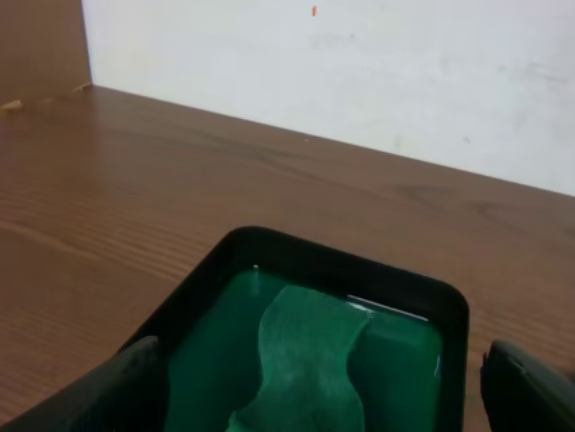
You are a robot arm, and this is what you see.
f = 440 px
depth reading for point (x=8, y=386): 0.275 metres
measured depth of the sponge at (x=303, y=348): 0.273 metres
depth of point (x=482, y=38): 0.493 metres
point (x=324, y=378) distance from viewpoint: 0.256 metres
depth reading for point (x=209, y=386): 0.279 metres
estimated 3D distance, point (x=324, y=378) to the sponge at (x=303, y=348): 0.024 metres
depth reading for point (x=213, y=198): 0.471 metres
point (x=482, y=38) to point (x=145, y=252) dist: 0.437 metres
